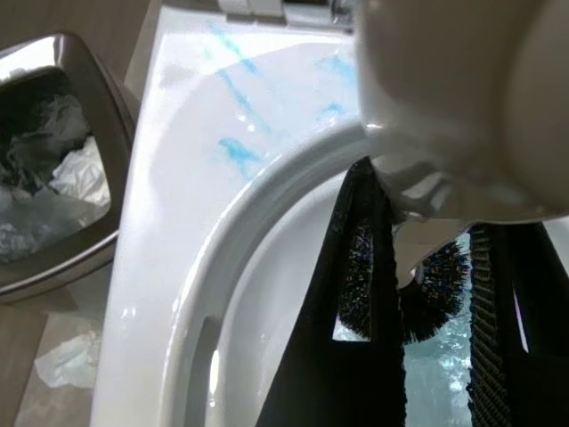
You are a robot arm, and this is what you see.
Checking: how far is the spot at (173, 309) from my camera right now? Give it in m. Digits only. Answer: 0.349
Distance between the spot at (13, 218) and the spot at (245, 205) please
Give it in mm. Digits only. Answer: 308
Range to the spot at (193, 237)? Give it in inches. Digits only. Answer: 14.0
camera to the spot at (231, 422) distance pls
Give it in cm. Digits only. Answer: 39.2
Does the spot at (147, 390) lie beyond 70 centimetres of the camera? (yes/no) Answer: no
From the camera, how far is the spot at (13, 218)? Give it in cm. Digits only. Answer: 57.1
